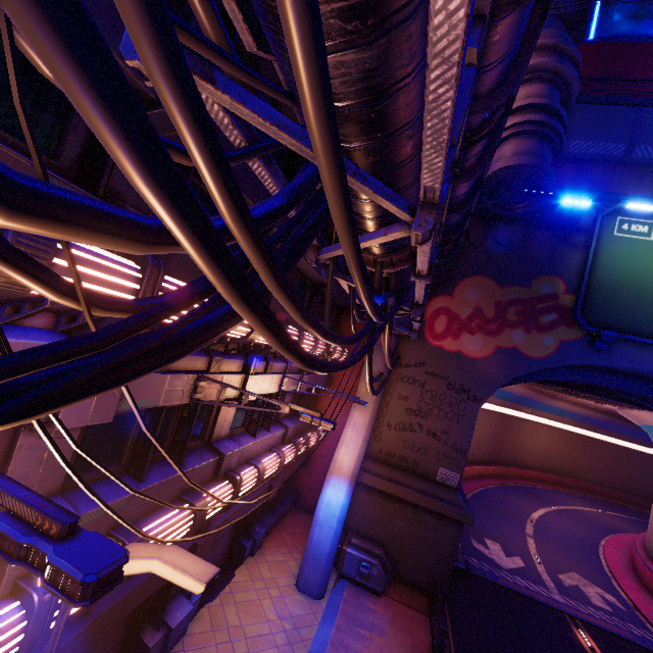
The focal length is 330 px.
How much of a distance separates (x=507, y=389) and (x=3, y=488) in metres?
40.4

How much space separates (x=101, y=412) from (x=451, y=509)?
14.5 meters

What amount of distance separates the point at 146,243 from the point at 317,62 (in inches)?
43.2

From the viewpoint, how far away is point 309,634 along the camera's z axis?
34.8 ft

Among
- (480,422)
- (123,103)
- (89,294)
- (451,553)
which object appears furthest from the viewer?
(480,422)

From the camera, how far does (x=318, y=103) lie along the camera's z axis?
4.17 ft

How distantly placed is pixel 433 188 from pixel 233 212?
2.35m

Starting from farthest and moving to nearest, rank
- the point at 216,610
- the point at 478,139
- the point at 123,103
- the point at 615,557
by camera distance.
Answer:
the point at 615,557, the point at 216,610, the point at 478,139, the point at 123,103

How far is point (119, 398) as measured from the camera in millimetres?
5379

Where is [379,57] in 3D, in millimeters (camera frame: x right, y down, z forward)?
(359, -1837, 2230)

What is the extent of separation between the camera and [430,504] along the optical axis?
14508 millimetres

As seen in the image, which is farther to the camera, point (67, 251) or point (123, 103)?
point (67, 251)

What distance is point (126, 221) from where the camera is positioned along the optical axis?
1.47 metres

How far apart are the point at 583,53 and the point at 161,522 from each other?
134ft

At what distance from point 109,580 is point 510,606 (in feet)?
67.8

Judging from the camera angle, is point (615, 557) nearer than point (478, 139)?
No

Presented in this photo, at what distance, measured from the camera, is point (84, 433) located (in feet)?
18.8

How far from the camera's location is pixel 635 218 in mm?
14188

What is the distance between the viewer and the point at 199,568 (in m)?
3.79

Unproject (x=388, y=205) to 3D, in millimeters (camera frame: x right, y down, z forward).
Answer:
(617, -1209, 3266)

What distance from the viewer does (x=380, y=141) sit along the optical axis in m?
3.00

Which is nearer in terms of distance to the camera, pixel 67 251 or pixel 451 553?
pixel 67 251

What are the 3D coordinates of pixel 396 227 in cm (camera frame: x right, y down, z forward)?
(83, -118, 388)
